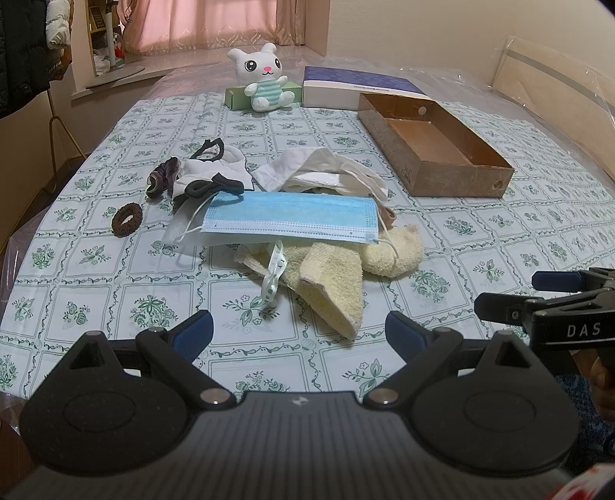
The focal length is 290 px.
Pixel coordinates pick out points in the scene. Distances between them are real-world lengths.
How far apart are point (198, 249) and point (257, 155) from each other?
9.11 inches

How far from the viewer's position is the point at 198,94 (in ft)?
2.434

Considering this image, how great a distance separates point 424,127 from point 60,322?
80.7 centimetres

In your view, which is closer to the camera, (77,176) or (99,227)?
(99,227)

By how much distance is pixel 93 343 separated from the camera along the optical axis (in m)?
0.072

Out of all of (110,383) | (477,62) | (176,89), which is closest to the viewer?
(110,383)

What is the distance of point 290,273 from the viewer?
262 mm

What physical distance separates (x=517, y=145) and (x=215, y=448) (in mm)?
978

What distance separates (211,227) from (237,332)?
0.349ft

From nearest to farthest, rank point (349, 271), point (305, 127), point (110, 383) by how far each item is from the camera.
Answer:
point (110, 383)
point (349, 271)
point (305, 127)

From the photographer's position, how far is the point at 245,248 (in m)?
0.295

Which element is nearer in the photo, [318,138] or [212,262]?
[212,262]

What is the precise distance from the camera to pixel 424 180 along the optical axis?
405 millimetres

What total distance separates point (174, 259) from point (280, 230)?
0.134 metres

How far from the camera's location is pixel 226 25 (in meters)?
1.605

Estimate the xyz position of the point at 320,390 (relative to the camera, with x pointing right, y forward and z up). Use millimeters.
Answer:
(17, 222, -124)

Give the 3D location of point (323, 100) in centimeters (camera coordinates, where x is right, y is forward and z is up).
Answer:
(5.9, 66.2, 36.4)

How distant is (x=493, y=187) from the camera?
0.423 m

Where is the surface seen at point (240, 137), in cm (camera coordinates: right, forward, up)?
(-11.9, 53.1, 21.2)

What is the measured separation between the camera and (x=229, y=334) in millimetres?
254

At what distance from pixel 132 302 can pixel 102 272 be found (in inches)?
2.59

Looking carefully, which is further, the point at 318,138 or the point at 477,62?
the point at 477,62

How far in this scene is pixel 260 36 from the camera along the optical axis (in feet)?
5.662
